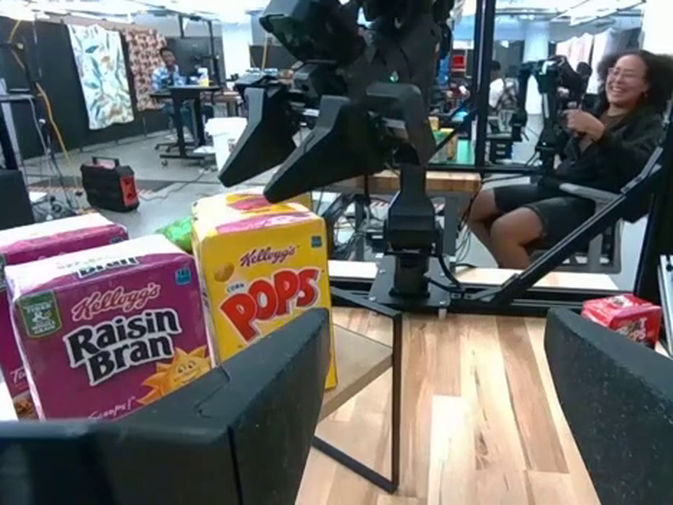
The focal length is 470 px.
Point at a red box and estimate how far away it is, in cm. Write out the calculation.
Location: (623, 312)
Edge pixels: (592, 299), (659, 329)
Span in pixels = sqrt((659 - 592)^2 + (329 - 299)^2) = 73 px
Real span: about 7.8 cm
Distance = focal length * real span / span in pixels = 470 * 7.8 / 73 = 50.2 cm
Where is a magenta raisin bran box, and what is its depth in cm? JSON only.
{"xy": [105, 301], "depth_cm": 20.4}
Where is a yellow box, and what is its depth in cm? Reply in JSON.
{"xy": [259, 239], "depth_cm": 27.4}
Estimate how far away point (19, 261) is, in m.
0.231
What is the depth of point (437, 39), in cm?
38.8
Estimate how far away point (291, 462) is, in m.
0.079
